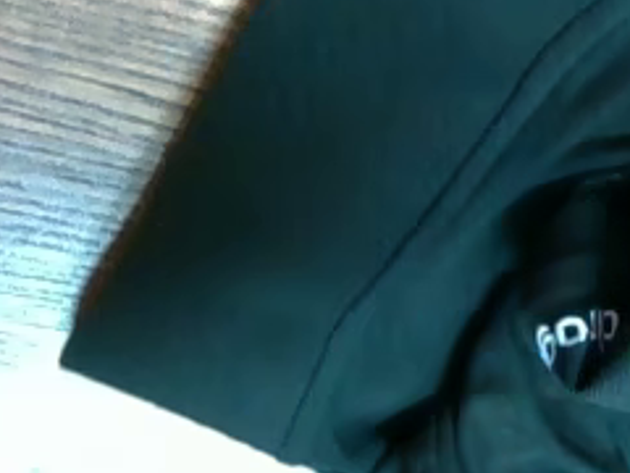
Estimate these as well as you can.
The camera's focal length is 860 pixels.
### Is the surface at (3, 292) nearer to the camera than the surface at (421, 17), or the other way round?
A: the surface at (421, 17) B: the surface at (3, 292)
A

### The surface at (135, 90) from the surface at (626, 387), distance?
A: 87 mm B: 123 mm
B

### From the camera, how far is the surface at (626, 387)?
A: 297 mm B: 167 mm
B

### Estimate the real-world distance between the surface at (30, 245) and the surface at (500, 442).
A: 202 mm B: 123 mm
B

